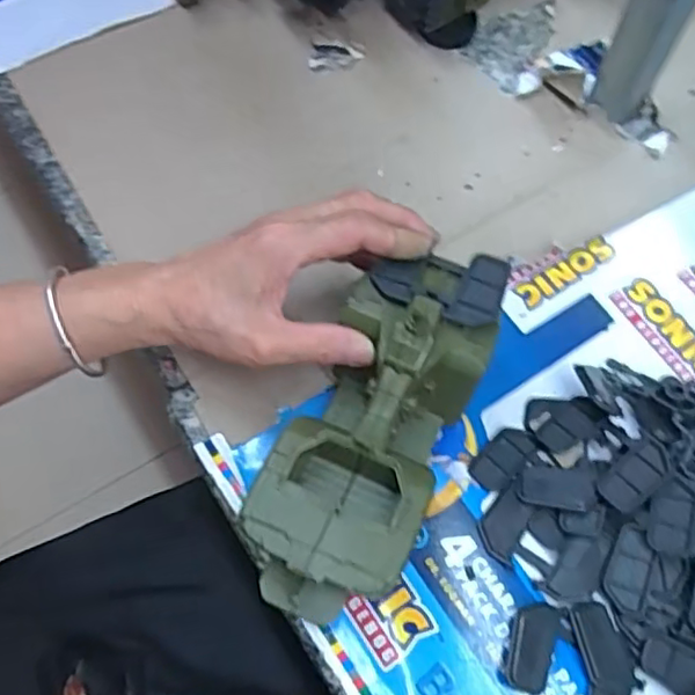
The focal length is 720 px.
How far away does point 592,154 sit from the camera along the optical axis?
50.2cm

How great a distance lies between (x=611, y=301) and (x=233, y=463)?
256mm

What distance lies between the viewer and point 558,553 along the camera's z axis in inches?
14.83

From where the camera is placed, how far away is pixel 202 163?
53.6cm

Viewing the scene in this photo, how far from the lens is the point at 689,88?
53.5cm

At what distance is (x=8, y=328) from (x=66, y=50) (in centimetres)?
26.6

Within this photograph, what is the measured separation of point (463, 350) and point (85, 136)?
1.097 feet

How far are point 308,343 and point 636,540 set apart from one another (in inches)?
7.91

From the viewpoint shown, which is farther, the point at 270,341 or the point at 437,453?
the point at 437,453

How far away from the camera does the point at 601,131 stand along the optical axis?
1.672ft

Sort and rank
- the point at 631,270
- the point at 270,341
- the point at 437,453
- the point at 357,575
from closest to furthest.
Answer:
the point at 357,575 → the point at 270,341 → the point at 437,453 → the point at 631,270

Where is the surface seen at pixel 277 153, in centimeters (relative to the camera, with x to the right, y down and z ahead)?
(-5.1, -14.1, 53.2)

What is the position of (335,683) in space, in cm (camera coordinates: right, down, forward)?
(-0.6, 17.0, 35.5)

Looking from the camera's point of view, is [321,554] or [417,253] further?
[417,253]

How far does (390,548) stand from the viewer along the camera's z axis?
31.7cm

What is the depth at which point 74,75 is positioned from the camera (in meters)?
0.53

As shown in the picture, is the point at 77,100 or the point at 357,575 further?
the point at 77,100

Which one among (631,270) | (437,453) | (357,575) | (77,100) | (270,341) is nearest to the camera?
(357,575)

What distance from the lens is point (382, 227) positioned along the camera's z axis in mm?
367

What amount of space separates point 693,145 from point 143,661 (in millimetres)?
514

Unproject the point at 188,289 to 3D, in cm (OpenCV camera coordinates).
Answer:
(-7.9, -2.9, 36.4)

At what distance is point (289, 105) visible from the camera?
536 mm

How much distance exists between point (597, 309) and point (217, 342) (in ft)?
0.79
